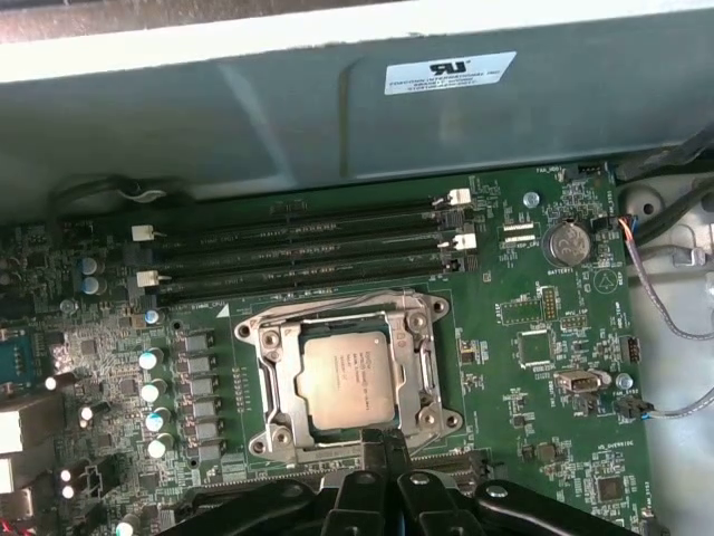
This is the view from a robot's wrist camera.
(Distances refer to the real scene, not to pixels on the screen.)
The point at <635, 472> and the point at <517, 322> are 9.6 cm apart.
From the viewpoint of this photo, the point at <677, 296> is 23.4 cm away.
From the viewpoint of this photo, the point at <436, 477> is 11.1 cm away.
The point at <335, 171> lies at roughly 19.3 cm from the camera.
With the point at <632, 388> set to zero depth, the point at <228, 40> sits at -15.2 cm.
